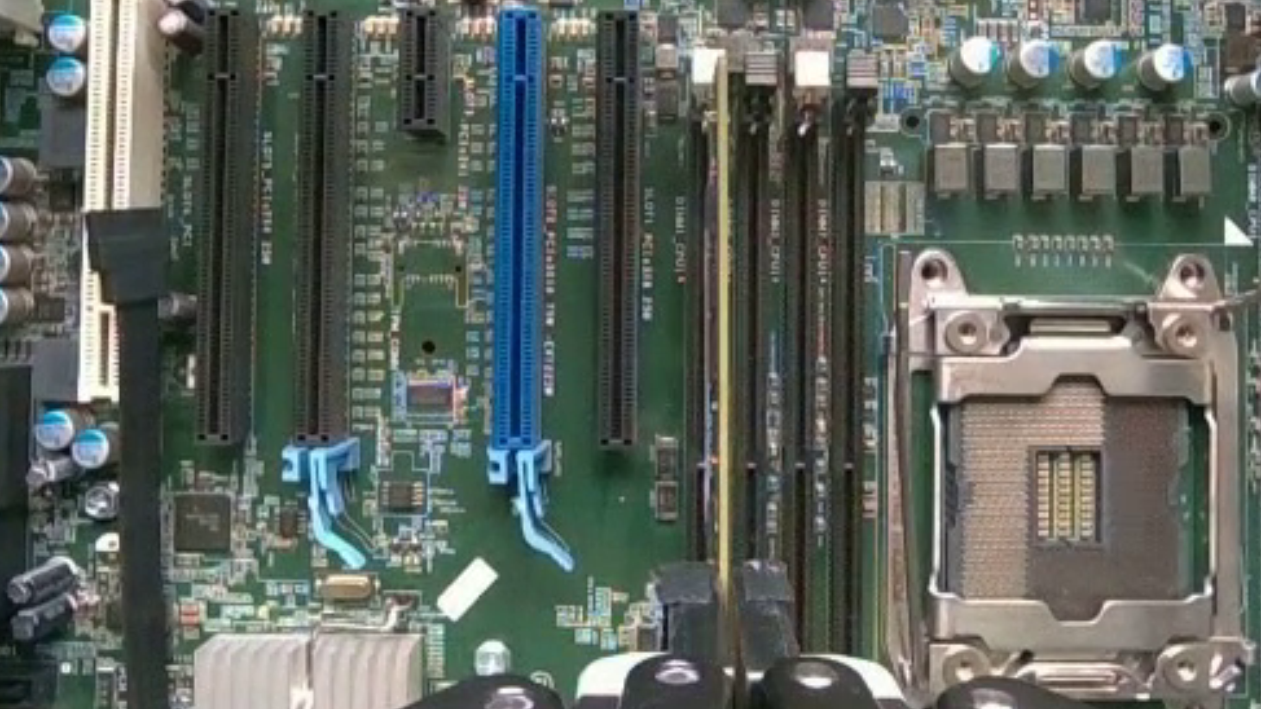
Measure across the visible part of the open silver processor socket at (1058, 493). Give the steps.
Actual size ≈ 6.7 cm
Endpoints: (929, 499), (1240, 485)
Apparent size = √((1240 - 929)² + (499 - 485)²) = 311 px
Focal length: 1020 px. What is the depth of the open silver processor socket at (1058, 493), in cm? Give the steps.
Distance = focal length × actual size / apparent size = 1020 × 6.7 / 311 = 22.0 cm
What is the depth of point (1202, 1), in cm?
22.1
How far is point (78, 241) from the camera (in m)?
0.21
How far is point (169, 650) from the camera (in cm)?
21.2
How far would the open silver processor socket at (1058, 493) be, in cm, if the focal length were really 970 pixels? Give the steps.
Distance = focal length × actual size / apparent size = 970 × 6.7 / 311 = 20.9 cm
